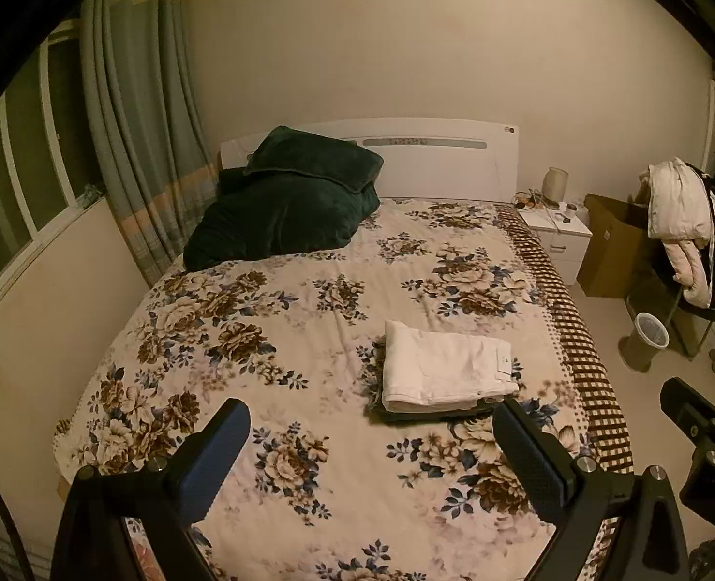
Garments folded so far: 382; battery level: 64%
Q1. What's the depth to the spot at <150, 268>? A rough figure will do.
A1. Approximately 1.3 m.

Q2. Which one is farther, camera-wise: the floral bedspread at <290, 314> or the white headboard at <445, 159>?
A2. The white headboard.

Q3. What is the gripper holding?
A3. The gripper isn't holding anything.

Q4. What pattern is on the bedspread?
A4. Large flowers with leaves

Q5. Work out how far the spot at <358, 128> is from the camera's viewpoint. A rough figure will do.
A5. Approximately 1.5 m.

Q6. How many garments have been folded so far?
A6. 382 garments

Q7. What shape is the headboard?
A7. The headboard is a wide, roughly rectangular panel.

